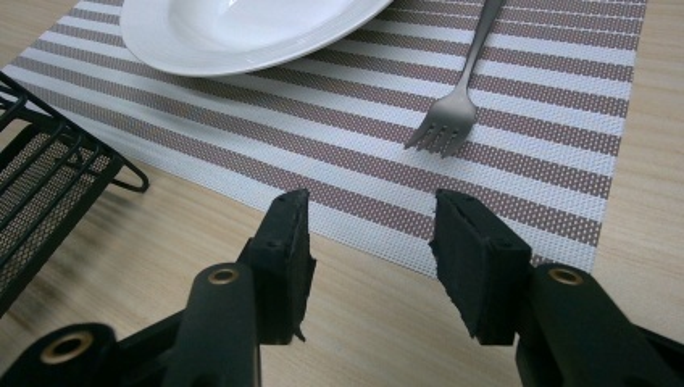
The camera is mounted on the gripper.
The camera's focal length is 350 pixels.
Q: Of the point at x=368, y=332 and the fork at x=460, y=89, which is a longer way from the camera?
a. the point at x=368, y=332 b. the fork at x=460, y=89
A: b.
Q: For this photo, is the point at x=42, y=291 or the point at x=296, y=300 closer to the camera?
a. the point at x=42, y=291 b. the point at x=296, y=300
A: b.
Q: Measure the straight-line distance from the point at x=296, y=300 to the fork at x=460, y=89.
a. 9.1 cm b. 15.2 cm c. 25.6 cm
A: b.
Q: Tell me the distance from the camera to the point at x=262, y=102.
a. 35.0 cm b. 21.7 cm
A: b.
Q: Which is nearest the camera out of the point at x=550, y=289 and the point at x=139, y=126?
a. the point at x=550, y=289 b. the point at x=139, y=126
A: a.
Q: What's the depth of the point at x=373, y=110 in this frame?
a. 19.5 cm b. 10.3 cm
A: a.
